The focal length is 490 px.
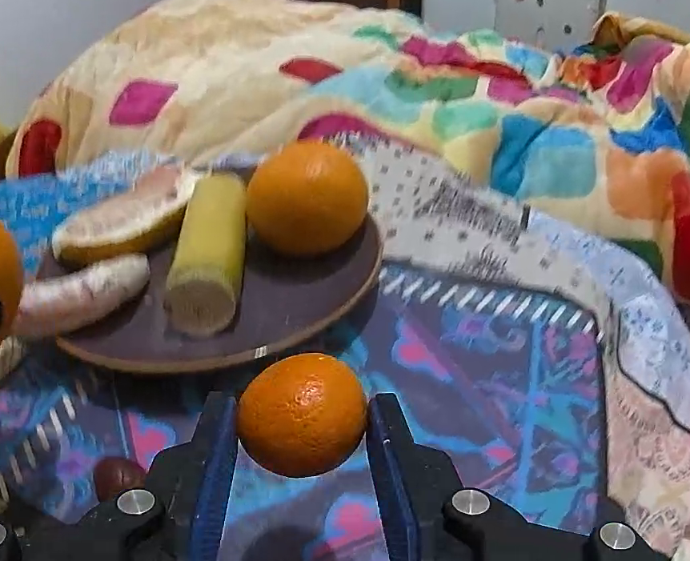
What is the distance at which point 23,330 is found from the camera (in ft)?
0.598

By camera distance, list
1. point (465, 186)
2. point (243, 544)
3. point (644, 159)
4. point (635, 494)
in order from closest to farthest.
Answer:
point (243, 544) < point (635, 494) < point (465, 186) < point (644, 159)

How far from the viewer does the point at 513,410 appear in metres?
0.200

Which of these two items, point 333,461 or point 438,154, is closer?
point 333,461

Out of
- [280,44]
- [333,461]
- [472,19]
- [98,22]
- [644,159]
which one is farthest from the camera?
[472,19]

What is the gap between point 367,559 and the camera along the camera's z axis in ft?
0.496

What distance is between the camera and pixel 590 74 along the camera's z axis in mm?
845

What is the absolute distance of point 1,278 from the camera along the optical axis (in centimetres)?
12.1

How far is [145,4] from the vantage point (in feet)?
5.705

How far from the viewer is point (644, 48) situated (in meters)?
0.666

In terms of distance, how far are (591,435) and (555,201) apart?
0.323 meters

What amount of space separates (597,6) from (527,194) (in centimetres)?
127.0

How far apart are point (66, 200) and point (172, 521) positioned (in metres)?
0.342

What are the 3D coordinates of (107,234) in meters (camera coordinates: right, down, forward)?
(-0.133, -0.026, 0.256)

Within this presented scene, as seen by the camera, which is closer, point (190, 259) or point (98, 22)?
point (190, 259)

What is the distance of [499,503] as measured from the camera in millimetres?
76

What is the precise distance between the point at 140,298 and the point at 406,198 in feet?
0.784

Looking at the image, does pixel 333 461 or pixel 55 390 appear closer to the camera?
pixel 333 461

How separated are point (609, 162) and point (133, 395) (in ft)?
1.644

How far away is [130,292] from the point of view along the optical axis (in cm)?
22.5

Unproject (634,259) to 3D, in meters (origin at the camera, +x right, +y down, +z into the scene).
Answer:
(0.283, -0.021, 0.424)

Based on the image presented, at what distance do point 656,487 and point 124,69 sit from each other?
0.817 meters

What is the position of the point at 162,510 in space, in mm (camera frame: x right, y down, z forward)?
(-29, 38, 71)
